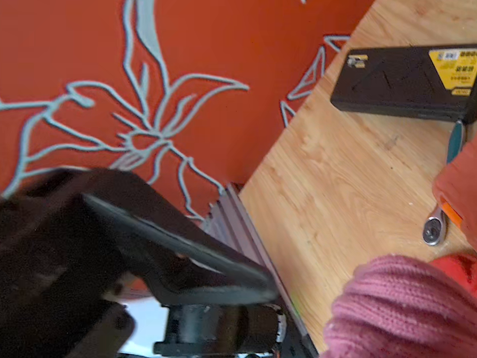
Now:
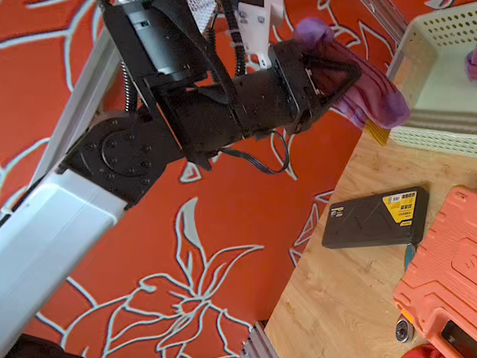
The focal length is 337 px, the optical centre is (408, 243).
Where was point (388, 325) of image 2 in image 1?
[410, 220]
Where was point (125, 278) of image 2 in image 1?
[45, 73]
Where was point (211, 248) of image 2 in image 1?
[176, 68]
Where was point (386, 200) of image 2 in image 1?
[434, 56]
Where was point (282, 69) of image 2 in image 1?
out of view
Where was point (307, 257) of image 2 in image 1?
[304, 116]
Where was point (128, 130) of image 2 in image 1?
moved
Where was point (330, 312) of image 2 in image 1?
[330, 190]
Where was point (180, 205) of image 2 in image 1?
out of view
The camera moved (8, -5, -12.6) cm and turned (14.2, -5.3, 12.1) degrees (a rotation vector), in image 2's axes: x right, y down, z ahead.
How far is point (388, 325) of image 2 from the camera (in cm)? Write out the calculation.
In image 1: (410, 220)
Lens distortion: small, but non-square pixels can throw off triangulation
Depth ≈ 54.8 cm
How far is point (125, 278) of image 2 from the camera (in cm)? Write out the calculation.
In image 1: (45, 73)
Lens distortion: small, but non-square pixels can throw off triangulation
Depth ≈ 62.3 cm
